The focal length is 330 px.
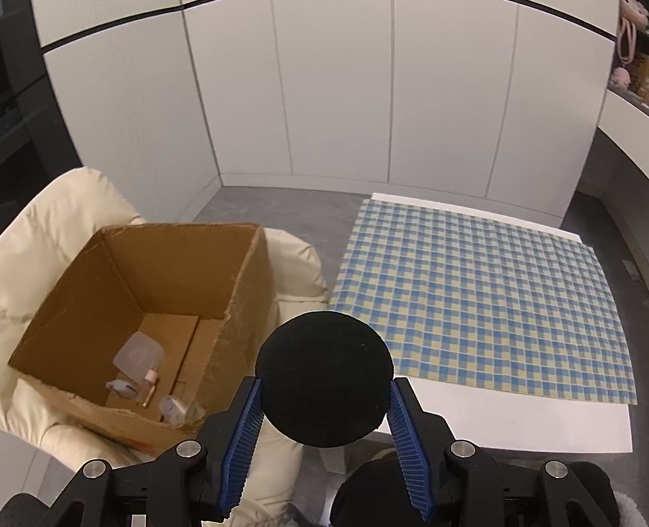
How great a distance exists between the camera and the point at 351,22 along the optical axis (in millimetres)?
1016

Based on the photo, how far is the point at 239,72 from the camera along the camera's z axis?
4.129 feet

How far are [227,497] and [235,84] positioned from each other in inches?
61.65

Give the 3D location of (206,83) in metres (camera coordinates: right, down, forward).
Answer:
(-0.547, -0.866, 1.323)

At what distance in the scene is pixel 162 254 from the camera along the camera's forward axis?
46.8 cm

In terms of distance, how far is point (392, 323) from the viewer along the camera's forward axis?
49.7 centimetres

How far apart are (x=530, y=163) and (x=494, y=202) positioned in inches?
10.69

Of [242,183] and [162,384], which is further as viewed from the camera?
[242,183]

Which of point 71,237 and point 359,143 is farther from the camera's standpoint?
point 359,143

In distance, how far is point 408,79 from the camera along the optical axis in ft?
3.703

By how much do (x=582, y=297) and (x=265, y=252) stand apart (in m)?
0.601

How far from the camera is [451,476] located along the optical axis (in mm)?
65

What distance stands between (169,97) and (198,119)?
245 millimetres

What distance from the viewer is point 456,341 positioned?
466mm

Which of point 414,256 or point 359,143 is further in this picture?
point 359,143

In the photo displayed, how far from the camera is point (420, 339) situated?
18.61 inches

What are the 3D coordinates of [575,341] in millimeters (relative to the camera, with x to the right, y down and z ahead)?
(441, 120, 441)
